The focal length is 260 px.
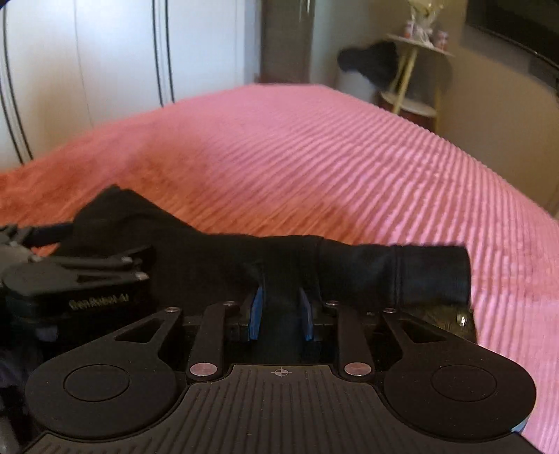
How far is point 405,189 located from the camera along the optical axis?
0.985ft

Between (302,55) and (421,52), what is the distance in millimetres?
1366

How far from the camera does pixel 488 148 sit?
125.1 cm

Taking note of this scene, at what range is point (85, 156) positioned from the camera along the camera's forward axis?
1.194ft

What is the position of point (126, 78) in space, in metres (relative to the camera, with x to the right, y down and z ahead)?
(-0.735, -0.738, 0.903)

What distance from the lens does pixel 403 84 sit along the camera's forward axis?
3.996 ft

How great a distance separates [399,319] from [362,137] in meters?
0.385

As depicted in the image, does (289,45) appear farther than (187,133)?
Yes

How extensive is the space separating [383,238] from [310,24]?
272.0 centimetres

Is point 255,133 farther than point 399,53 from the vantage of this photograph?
No

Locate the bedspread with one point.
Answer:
[314,157]

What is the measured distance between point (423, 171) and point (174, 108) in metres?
0.509

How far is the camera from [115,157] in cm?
35.4

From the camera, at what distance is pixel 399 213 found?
0.268 m

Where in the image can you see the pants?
[384,272]

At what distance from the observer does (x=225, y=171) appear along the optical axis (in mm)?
311

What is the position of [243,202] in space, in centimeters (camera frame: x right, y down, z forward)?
(-4.1, -3.5, 27.2)

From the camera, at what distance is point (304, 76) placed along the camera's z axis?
7.690ft

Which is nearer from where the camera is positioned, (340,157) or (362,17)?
(340,157)
